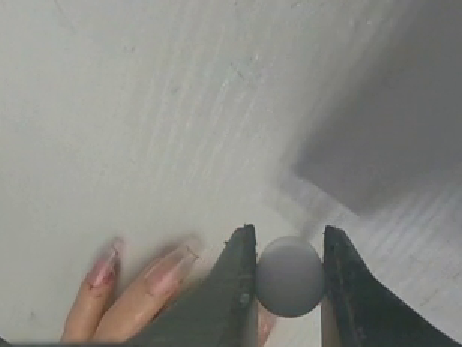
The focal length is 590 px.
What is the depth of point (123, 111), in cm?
16.9
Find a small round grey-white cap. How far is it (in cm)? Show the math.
Location: (288, 266)
Edge pixels: (290, 238), (290, 317)
Apparent size = 317 - 238 = 79 px
Real size ≈ 1.8 cm
Distance from the camera = focal length * real size / apparent size = 590 * 1.8 / 79 = 13.4 cm
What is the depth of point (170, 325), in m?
0.086
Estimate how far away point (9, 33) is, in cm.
17.1
